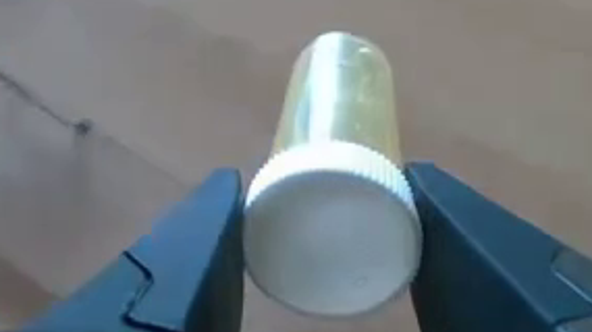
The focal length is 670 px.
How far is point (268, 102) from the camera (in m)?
0.336
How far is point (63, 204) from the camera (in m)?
0.525
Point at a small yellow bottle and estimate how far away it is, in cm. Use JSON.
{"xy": [331, 231], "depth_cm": 8.9}
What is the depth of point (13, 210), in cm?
53.7
